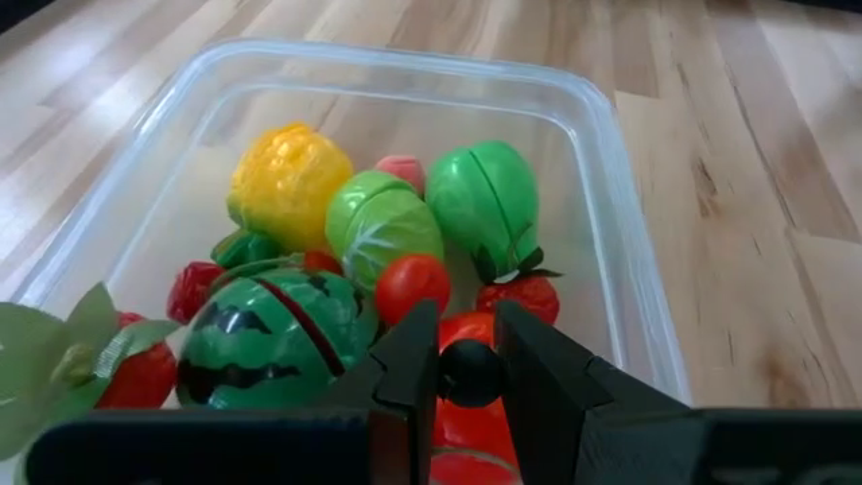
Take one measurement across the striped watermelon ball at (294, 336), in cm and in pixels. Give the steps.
Real size ≈ 4.9 cm
Endpoints: (184, 340), (373, 334)
Size in pixels = sqrt((373 - 184)^2 + (340 - 334)^2) = 189 px
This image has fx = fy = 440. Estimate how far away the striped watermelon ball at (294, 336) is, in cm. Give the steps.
Distance = focal length * real size / size in pixels = 440 * 4.9 / 189 = 11.4 cm
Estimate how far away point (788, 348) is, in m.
0.190
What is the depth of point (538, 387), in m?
0.073
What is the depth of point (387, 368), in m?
0.069
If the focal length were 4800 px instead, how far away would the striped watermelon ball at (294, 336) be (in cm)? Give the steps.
Distance = focal length * real size / size in pixels = 4800 * 4.9 / 189 = 124.4 cm
